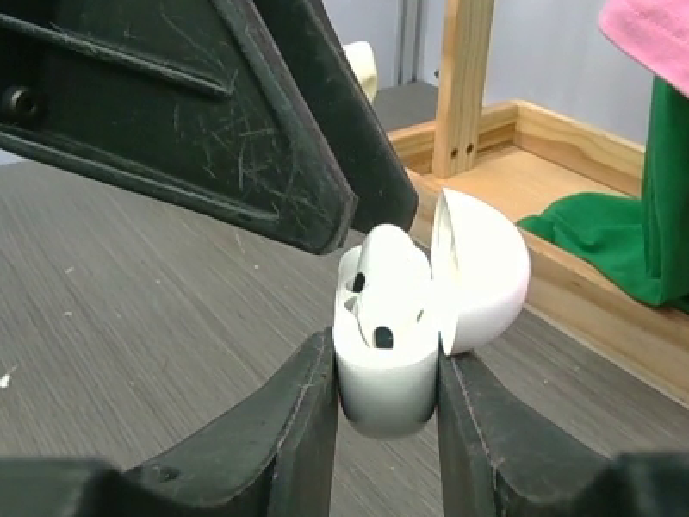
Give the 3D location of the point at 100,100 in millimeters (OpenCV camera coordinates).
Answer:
(-49, -31, 139)

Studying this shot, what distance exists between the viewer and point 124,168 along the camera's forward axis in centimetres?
13.8

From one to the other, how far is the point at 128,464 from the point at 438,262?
0.937 ft

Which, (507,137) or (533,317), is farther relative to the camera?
(507,137)

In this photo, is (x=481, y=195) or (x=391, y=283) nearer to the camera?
(x=391, y=283)

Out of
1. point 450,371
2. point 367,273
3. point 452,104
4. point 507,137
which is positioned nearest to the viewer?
point 450,371

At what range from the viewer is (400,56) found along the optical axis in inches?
37.78

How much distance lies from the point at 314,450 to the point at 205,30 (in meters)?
0.081

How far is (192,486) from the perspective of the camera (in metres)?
0.069

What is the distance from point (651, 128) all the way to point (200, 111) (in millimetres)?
293

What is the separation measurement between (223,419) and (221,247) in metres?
0.464

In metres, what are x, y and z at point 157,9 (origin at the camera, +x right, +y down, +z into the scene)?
(-0.036, -0.048, 0.134)

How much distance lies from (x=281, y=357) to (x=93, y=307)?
0.471 ft

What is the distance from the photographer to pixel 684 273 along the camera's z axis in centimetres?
37.6

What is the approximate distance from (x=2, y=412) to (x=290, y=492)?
369mm

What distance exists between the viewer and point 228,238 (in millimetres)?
565

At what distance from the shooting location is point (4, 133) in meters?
0.137

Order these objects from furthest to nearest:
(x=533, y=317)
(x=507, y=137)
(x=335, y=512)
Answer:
1. (x=507, y=137)
2. (x=533, y=317)
3. (x=335, y=512)

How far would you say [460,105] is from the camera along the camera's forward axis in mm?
627

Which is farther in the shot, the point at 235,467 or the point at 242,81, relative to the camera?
the point at 242,81

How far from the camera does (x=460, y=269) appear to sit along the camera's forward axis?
12.6cm

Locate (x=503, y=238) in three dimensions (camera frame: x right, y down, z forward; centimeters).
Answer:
(3.2, -0.4, 13.2)

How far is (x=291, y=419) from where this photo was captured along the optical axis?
96mm
